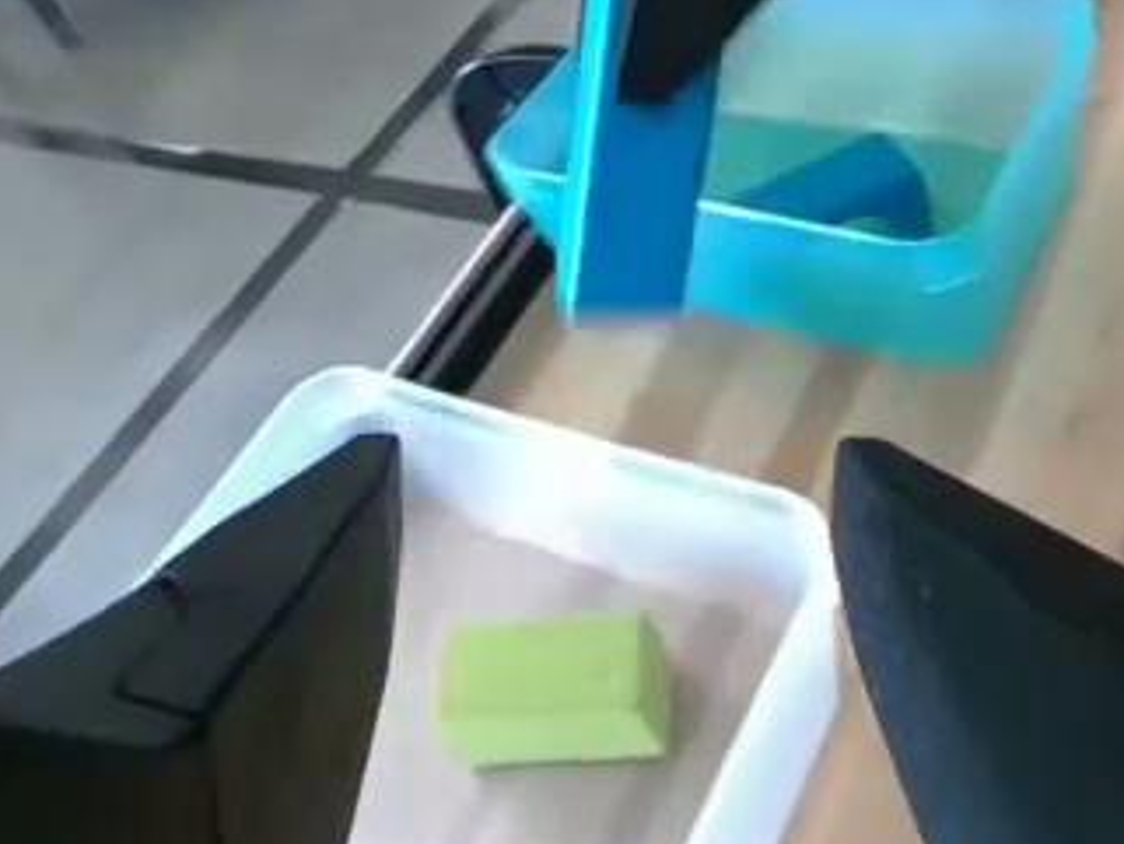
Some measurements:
What's the real length of the yellow-green block at 554,688, longest dimension (meters)?
=> 0.066 m
which is nearer, the blue bar block at 635,131 or the yellow-green block at 554,688
=> the blue bar block
Would you mind estimating how wide the yellow-green block at 554,688 is (meters)?
=> 0.039 m
Taking depth into account, what's the distance between the blue bar block at 635,131 and the yellow-green block at 554,688 (meters)?
=> 0.176 m
